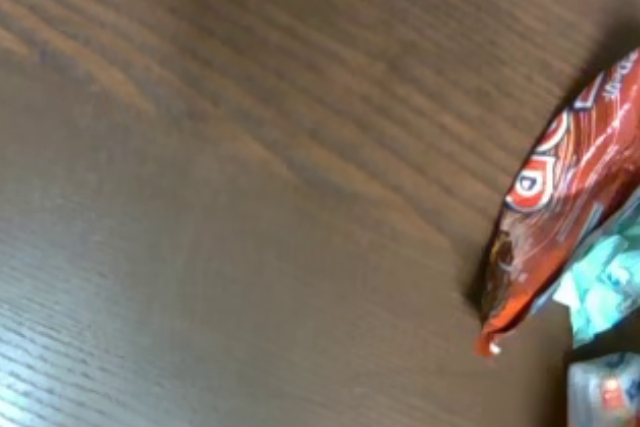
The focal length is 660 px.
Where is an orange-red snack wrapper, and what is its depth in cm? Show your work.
Position in the image: (594, 165)
Edges: (526, 161), (600, 230)
Apparent size = √((600 − 526)² + (230 − 161)²) = 101 px
True size ≈ 4.8 cm
Distance from the camera = focal length × true size / apparent size = 660 × 4.8 / 101 = 31.4 cm
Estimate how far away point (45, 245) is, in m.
0.311
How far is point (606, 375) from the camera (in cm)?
31.7
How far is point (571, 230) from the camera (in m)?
0.307
